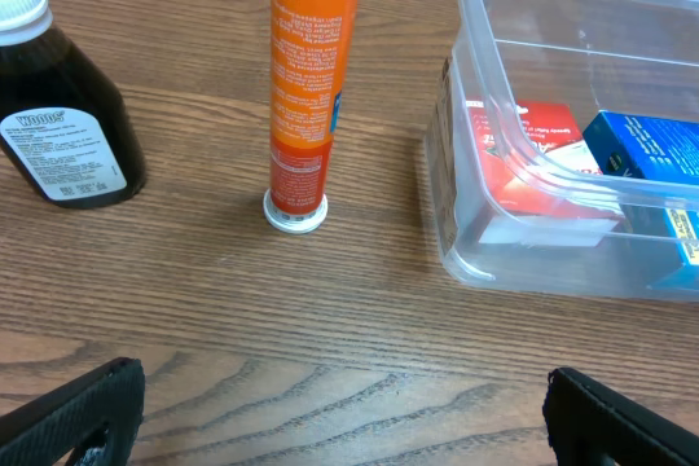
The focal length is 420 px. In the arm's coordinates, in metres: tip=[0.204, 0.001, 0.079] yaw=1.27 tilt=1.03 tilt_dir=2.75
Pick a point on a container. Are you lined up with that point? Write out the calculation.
Container: at (642, 57)
Spot straight below the gripper: (308, 435)
Gap right in the image ≈ 0.178 m
Gap up in the image ≈ 0.195 m
Image right, in the arm's axes = (cos(yaw), sin(yaw)) = (cos(1.27), sin(1.27)) = (0.296, 0.955)
Image up, in the arm's axes = (-sin(yaw), cos(yaw)) = (-0.955, 0.296)
Move = gap right * image right + gap up * image up = 0.178 * (0.296, 0.955) + 0.195 * (-0.955, 0.296) = (-0.134, 0.228) m
Goal = tip + move = (0.204, 0.001) + (-0.134, 0.228) = (0.070, 0.229) m
Length of the move = sqrt((-0.134)^2 + 0.228^2) = 0.264 m
Lined up (within 0.02 m)? 0.264 >= 0.02, so no
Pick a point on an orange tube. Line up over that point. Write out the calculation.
Orange tube: at (311, 34)
Spot straight below the gripper: (308, 435)
Gap right in the image ≈ -0.014 m
Gap up in the image ≈ 0.095 m
Image right, in the arm's axes = (cos(yaw), sin(yaw)) = (cos(1.27), sin(1.27)) = (0.296, 0.955)
Image up, in the arm's axes = (-sin(yaw), cos(yaw)) = (-0.955, 0.296)
Move = gap right * image right + gap up * image up = -0.014 * (0.296, 0.955) + 0.095 * (-0.955, 0.296) = (-0.095, 0.015) m
Goal = tip + move = (0.204, 0.001) + (-0.095, 0.015) = (0.109, 0.016) m
Length of the move = sqrt((-0.095)^2 + 0.015^2) = 0.096 m
Lined up before moving (within 0.02 m)? 0.096 >= 0.02, so no
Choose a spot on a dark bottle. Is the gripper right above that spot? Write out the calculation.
Dark bottle: at (49, 102)
Spot straight below the gripper: (308, 435)
Gap right in the image ≈ -0.108 m
Gap up in the image ≈ 0.102 m
Image right, in the arm's axes = (cos(yaw), sin(yaw)) = (cos(1.27), sin(1.27)) = (0.296, 0.955)
Image up, in the arm's axes = (-sin(yaw), cos(yaw)) = (-0.955, 0.296)
Move = gap right * image right + gap up * image up = -0.108 * (0.296, 0.955) + 0.102 * (-0.955, 0.296) = (-0.129, -0.073) m
Goal = tip + move = (0.204, 0.001) + (-0.129, -0.073) = (0.075, -0.072) m
Length of the move = sqrt((-0.129)^2 + (-0.073)^2) = 0.148 m
Lined up (within 0.02 m)? 0.148 >= 0.02, so no
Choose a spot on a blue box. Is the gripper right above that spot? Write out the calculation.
Blue box: at (659, 149)
Spot straight below the gripper: (308, 435)
Gap right in the image ≈ 0.195 m
Gap up in the image ≈ 0.152 m
Image right, in the arm's axes = (cos(yaw), sin(yaw)) = (cos(1.27), sin(1.27)) = (0.296, 0.955)
Image up, in the arm's axes = (-sin(yaw), cos(yaw)) = (-0.955, 0.296)
Move = gap right * image right + gap up * image up = 0.195 * (0.296, 0.955) + 0.152 * (-0.955, 0.296) = (-0.087, 0.231) m
Goal = tip + move = (0.204, 0.001) + (-0.087, 0.231) = (0.117, 0.232) m
Length of the move = sqrt((-0.087)^2 + 0.231^2) = 0.247 m
Lined up (within 0.02 m)? 0.247 >= 0.02, so no
